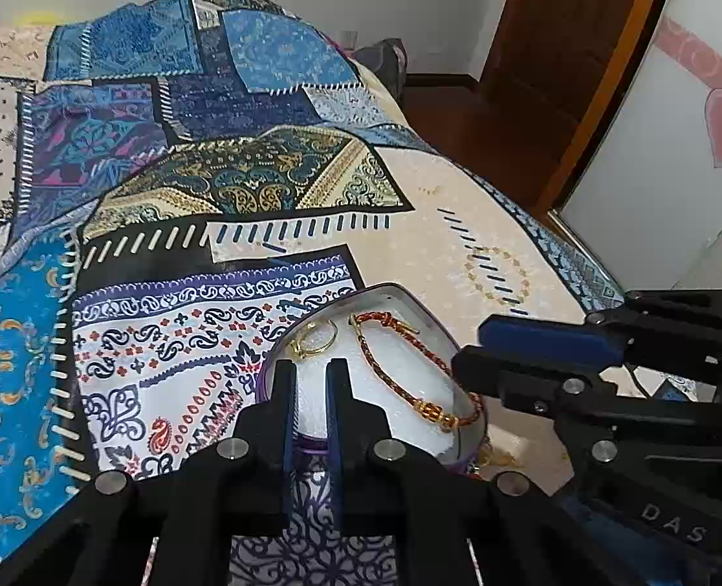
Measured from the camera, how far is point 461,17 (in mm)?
1642

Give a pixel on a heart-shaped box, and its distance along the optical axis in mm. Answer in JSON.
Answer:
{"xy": [400, 295], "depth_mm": 208}

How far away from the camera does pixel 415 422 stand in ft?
0.55

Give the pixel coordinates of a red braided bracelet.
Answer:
(398, 367)

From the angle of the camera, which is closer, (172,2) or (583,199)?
(172,2)

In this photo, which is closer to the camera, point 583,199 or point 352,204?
point 352,204

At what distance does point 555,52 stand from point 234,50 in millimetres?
1638

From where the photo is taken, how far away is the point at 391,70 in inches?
54.04

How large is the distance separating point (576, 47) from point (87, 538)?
2011 mm

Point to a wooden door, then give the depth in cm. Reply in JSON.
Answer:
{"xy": [585, 17], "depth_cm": 122.5}

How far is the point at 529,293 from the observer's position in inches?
10.90

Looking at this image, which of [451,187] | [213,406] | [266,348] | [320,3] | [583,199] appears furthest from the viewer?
[320,3]

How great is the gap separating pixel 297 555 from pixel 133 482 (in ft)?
0.33

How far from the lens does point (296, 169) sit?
0.915ft

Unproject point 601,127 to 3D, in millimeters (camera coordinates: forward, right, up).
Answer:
(936, 719, 462)

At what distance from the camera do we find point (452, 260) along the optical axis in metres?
0.28

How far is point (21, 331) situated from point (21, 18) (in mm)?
1313

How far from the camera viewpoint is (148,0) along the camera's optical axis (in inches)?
35.58

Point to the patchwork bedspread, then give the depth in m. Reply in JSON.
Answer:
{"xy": [249, 179], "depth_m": 0.255}

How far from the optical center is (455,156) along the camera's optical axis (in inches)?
59.97

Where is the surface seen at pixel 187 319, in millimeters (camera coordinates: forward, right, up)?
(188, -88, -14)
